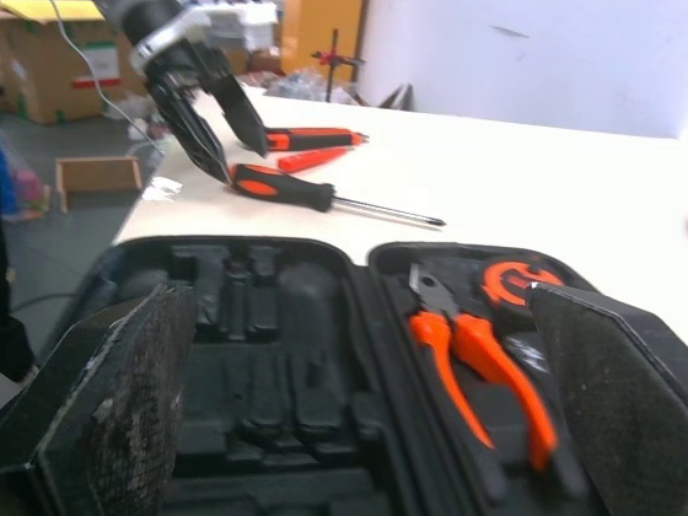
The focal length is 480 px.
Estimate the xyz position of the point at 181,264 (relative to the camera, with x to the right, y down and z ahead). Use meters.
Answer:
(-0.097, 0.004, 0.283)

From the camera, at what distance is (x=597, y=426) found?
0.252ft

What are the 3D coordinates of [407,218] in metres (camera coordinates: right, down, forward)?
(0.053, -0.034, 0.414)

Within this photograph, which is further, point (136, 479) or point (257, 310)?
point (257, 310)

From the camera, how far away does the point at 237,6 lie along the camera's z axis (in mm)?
340

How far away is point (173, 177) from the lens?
414 millimetres

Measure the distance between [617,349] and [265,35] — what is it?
340 millimetres

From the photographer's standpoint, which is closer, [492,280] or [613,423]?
[613,423]

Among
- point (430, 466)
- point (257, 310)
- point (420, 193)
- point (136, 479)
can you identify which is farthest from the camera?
point (420, 193)

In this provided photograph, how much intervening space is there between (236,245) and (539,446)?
0.193 meters

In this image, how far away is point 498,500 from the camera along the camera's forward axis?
180mm

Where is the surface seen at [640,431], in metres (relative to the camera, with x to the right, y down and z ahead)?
(0.041, 0.024, 0.067)

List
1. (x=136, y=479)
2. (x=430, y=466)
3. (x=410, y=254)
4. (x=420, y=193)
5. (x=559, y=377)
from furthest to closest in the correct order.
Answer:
1. (x=420, y=193)
2. (x=410, y=254)
3. (x=430, y=466)
4. (x=559, y=377)
5. (x=136, y=479)

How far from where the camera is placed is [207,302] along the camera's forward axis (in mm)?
254

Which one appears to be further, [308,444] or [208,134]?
[208,134]

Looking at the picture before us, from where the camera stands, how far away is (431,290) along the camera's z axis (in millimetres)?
285

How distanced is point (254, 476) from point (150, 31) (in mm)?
327

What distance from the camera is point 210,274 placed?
0.274m

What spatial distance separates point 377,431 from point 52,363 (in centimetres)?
15.6

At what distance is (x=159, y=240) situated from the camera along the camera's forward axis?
28.0cm

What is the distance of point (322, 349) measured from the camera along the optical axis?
24.1 centimetres

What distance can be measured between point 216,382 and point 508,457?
0.415 ft

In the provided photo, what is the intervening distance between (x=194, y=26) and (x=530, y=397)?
0.331 metres
